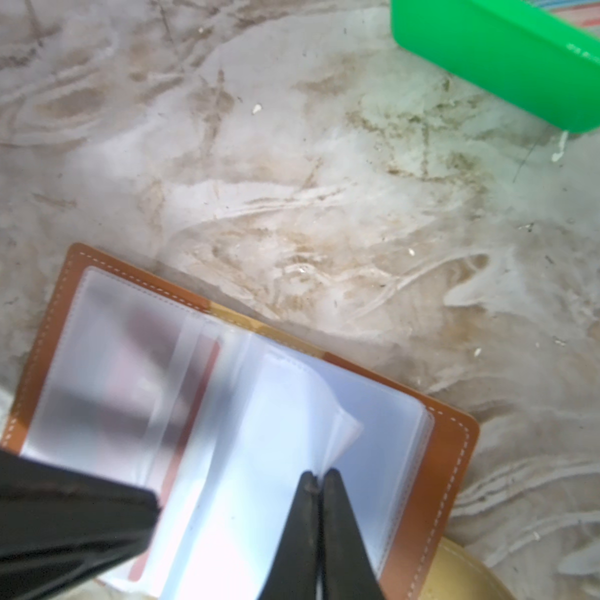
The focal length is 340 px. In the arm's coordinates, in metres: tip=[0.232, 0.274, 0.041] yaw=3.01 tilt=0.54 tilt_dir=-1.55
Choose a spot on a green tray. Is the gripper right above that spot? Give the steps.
Green tray: at (580, 80)
Going straight down, the gripper lands at: (329, 457)
Offset right in the picture ≈ 0.071 m
Offset up in the picture ≈ 0.107 m
Picture right, in the arm's axes = (cos(yaw), sin(yaw)) = (cos(3.01), sin(3.01)) = (-0.991, 0.131)
Picture up, in the arm's axes = (-sin(yaw), cos(yaw)) = (-0.131, -0.991)
Move = offset right × picture right + offset up × picture up = 0.071 × (-0.991, 0.131) + 0.107 × (-0.131, -0.991) = (-0.084, -0.097) m
New position = tip + move = (0.232, 0.274) + (-0.084, -0.097) = (0.148, 0.177) m
Distance to move = √((-0.084)² + (-0.097)²) = 0.128 m
Lined up (within 0.02 m)? 0.128 ≥ 0.02, so no
